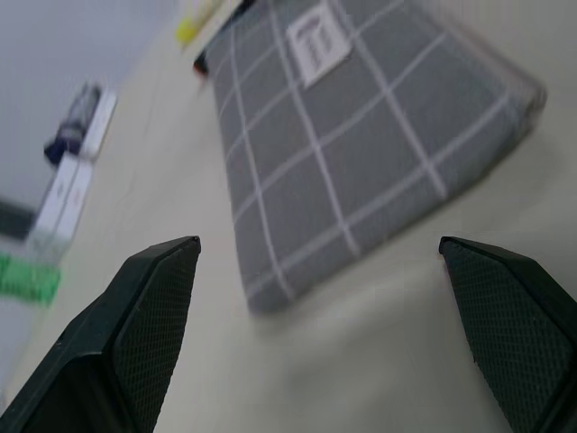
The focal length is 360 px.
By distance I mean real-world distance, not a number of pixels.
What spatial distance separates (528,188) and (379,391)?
6.8 centimetres

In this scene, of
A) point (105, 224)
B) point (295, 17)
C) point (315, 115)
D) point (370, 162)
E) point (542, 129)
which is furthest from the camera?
point (105, 224)

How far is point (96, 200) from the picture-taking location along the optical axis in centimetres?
51.3

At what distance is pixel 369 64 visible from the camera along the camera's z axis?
14.7 centimetres

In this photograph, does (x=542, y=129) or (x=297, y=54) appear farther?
(x=297, y=54)

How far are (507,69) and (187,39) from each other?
1.488 feet

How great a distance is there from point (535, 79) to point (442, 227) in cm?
4.8

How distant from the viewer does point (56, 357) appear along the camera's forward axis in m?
0.055

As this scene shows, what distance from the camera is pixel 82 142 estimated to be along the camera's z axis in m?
0.663

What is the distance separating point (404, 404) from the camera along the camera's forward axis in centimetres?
9.2

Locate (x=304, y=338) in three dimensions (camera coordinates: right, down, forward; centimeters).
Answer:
(0.5, 4.1, 12.3)

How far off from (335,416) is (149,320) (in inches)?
2.65

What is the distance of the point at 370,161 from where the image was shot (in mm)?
127

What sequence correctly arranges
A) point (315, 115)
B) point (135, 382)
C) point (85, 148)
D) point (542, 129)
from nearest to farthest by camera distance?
point (135, 382)
point (542, 129)
point (315, 115)
point (85, 148)

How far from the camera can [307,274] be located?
0.130 metres

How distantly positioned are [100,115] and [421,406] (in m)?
0.792

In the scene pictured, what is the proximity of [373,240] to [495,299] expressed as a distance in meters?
0.045

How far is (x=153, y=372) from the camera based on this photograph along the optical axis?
2.73 inches

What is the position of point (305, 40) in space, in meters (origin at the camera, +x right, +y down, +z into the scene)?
(0.009, -0.098, 0.193)

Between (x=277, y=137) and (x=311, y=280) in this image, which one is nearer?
(x=311, y=280)

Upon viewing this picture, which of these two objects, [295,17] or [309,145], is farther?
[295,17]

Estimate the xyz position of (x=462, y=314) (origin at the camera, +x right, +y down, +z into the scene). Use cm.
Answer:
(4.4, 2.4, 9.0)

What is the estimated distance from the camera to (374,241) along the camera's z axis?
0.382ft
